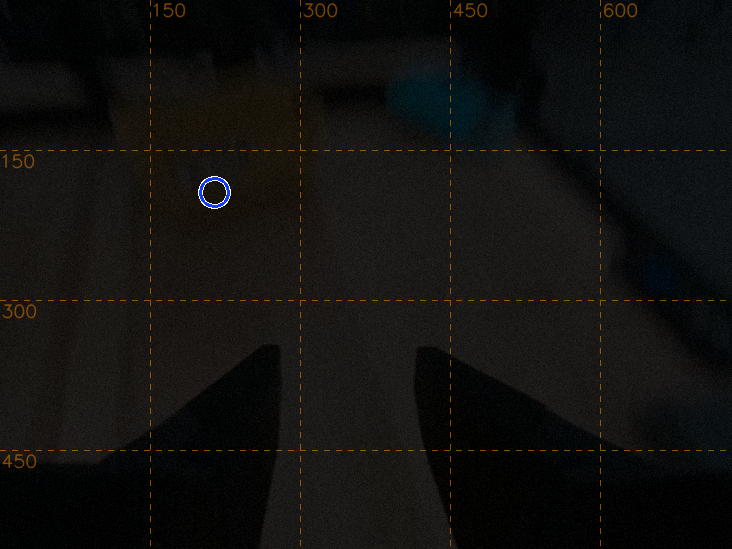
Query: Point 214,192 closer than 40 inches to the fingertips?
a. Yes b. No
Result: a
